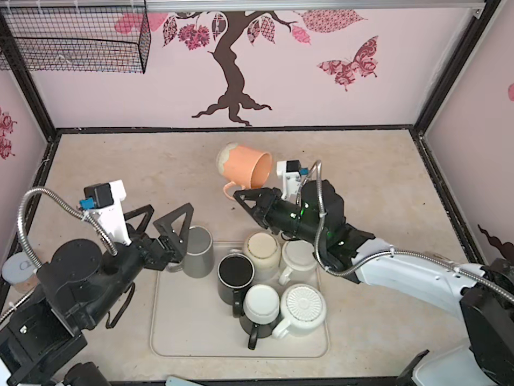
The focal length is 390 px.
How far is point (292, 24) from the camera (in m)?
1.029
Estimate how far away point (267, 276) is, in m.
0.905
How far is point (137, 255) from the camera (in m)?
0.547
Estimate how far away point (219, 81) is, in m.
1.147
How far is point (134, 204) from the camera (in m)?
1.063
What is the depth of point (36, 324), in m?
0.465
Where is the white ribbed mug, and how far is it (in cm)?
(303, 305), 79.8 cm
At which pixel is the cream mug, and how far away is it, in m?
(264, 247), 0.875 m
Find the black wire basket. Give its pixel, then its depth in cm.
(50, 31), 97.4 cm
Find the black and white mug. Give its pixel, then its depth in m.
(261, 305), 0.787 m
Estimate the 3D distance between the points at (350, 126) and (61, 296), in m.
1.034
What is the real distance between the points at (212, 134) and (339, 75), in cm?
42.4
